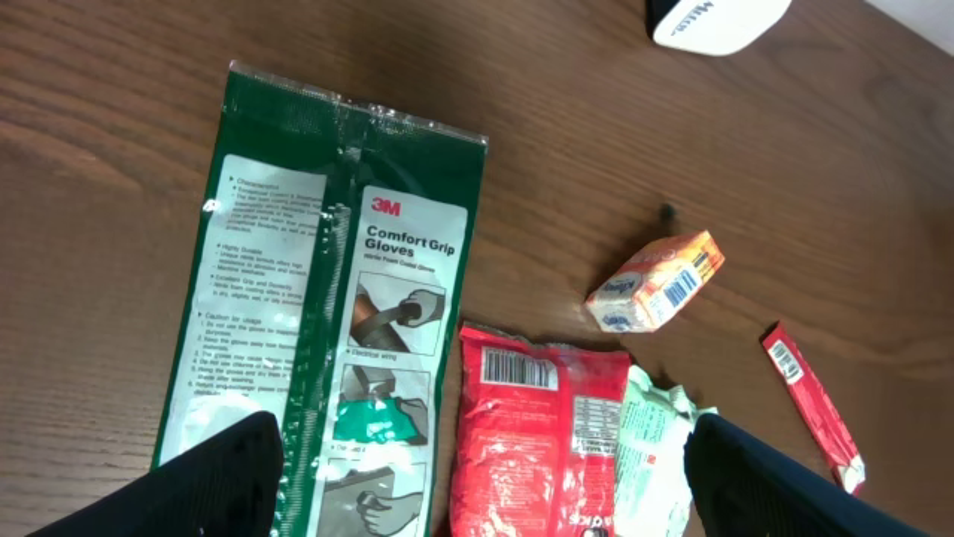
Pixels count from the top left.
- Which of the red stick packet @ [820, 415] or the green glove pack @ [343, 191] could the wrist camera touch with a longer straight move?
- The red stick packet
- Would the green glove pack need a longer hook than the red stick packet @ [820, 415] to pull it in to the camera?
- No
- Hauling the green glove pack over to the red stick packet @ [820, 415], which side of the green glove pack is the trailing side, right or left?
- Left
- Seen from the wrist camera, if the red stick packet @ [820, 415] were carried over to a box held by the gripper, which way would the red stick packet @ [820, 415] move, right or left?
- Left
- Compared with panning right, does panning the camera left carry more or less chance of the small orange box @ [664, 275] blocking the middle of the view?
- Less
- To move the small orange box @ [664, 275] away from the middle of the image, do I slide it right or left?
- Right
